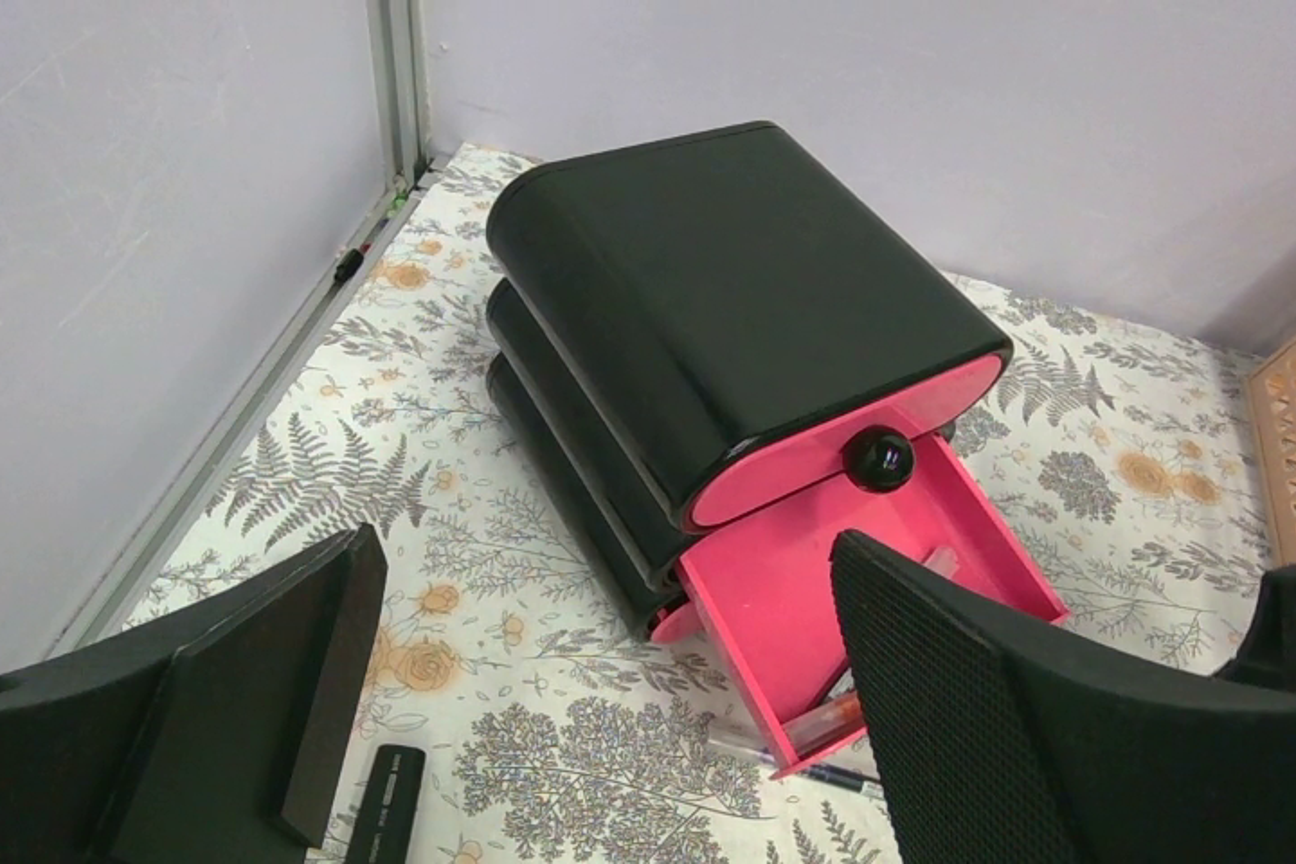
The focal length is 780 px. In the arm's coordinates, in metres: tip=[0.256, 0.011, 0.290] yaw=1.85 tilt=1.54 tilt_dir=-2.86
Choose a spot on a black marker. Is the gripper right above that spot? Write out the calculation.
Black marker: at (389, 800)
Where the gripper would land: (531, 840)
Offset right in the picture ≈ -0.068 m
Offset up in the picture ≈ 0.012 m
Picture right, in the arm's axes = (cos(yaw), sin(yaw)) = (cos(1.85), sin(1.85)) = (-0.276, 0.961)
Picture up, in the arm's axes = (-sin(yaw), cos(yaw)) = (-0.961, -0.276)
Move = offset right × picture right + offset up × picture up = -0.068 × (-0.276, 0.961) + 0.012 × (-0.961, -0.276) = (0.007, -0.069) m
Target = tip + move = (0.256, 0.011) + (0.007, -0.069) = (0.263, -0.058) m
Distance to move = √(0.007² + (-0.069)²) = 0.069 m
Lined up (within 0.02 m)? 0.069 ≥ 0.02, so no
